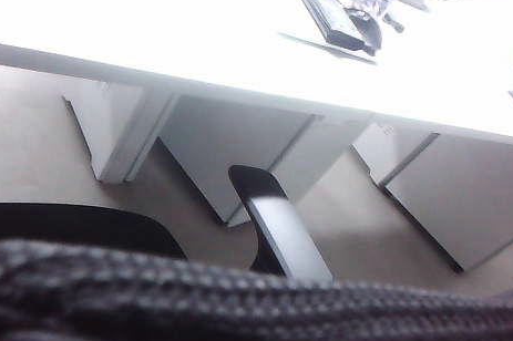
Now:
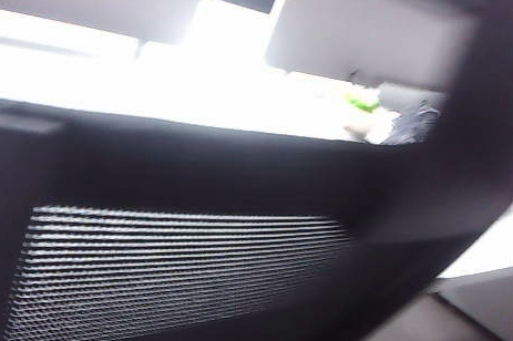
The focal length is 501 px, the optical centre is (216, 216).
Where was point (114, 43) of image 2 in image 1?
out of view
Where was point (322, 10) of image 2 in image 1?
out of view
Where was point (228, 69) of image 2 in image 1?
out of view
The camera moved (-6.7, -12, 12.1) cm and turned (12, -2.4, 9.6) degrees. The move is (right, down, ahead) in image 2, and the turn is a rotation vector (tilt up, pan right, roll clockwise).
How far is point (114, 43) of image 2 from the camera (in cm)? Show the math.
Match in image 1: out of view, so can't triangulate
Estimated depth ≈ 98.3 cm
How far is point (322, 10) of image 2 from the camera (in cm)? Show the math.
Match in image 1: out of view, so can't triangulate
Estimated depth ≈ 122.0 cm
